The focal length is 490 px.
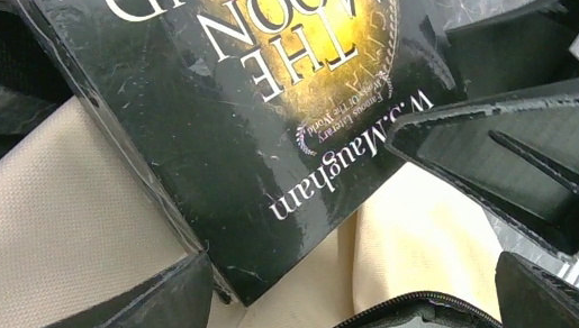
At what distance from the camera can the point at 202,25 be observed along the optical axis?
156 millimetres

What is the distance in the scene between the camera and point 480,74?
0.240m

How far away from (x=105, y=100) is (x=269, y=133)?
0.051 m

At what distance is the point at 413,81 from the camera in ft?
0.677

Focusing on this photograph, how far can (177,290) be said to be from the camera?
0.400ft

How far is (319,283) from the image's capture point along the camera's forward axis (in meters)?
0.203

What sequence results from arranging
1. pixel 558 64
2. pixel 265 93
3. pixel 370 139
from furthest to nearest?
pixel 558 64, pixel 370 139, pixel 265 93

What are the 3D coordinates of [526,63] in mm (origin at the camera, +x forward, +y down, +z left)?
(233, -51, -119)

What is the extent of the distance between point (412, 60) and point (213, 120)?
9.5cm

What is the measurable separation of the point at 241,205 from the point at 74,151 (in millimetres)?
51

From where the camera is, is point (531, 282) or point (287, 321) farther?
point (287, 321)

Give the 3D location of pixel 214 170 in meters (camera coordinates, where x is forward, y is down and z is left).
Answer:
(0.160, 0.002, 0.023)

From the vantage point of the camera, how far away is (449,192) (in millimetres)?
253

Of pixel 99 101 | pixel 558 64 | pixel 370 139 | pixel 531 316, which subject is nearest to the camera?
pixel 531 316

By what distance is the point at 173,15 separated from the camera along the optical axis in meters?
0.152

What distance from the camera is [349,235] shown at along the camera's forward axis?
216 millimetres

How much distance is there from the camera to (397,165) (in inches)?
7.95

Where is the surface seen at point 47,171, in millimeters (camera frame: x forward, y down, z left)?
(144, 2, 66)

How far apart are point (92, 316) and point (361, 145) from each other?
0.394ft

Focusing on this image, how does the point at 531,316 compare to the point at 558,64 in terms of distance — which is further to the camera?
the point at 558,64

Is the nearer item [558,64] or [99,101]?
[99,101]

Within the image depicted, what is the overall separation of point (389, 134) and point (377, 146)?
0.080ft

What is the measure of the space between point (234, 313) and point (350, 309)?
0.192ft
